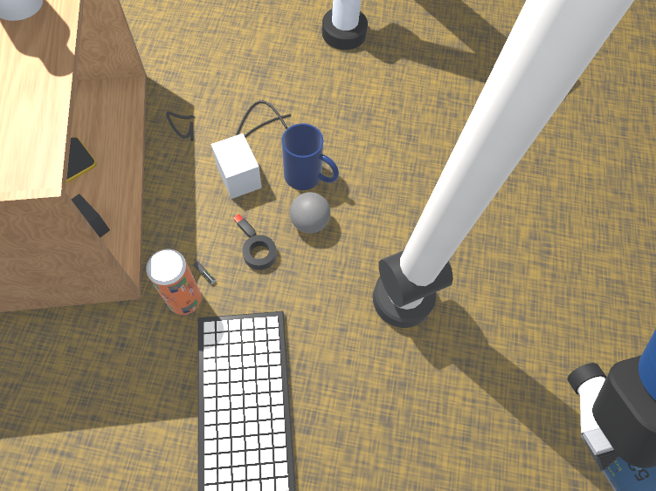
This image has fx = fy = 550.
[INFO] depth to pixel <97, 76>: 39.9in
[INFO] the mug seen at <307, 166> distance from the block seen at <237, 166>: 4.5in
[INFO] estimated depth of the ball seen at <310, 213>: 33.8in
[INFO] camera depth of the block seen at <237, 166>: 34.8in
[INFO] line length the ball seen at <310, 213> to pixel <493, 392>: 15.2in
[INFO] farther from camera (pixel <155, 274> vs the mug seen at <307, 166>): the mug seen at <307, 166>
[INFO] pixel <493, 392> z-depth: 32.0in
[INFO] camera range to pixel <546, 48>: 13.3in
